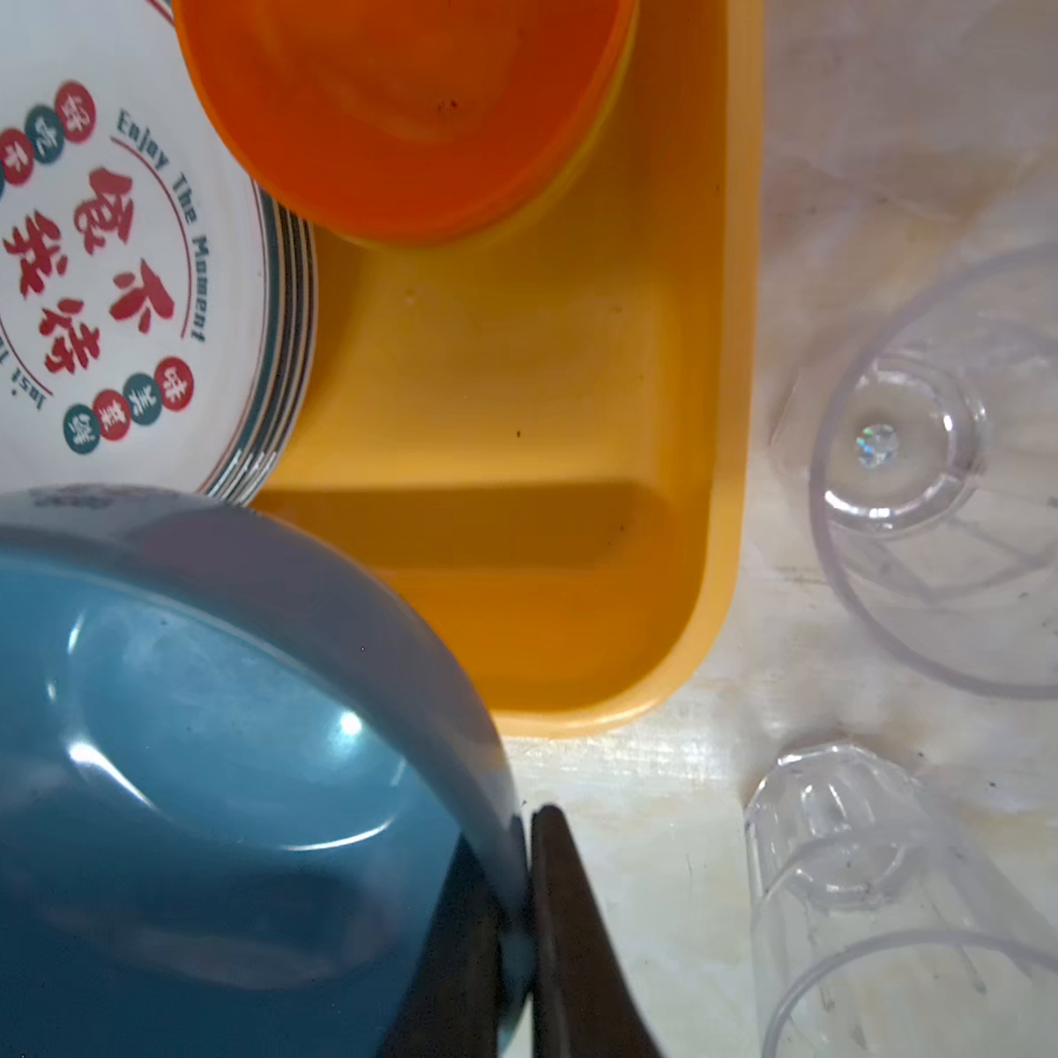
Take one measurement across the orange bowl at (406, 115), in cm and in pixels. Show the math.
Real size ≈ 9.2 cm
Edges: (212, 122), (599, 122)
Size in pixels = 599 - 212 = 387 px
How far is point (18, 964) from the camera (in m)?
0.107
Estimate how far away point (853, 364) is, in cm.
19.7
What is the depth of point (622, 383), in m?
0.212
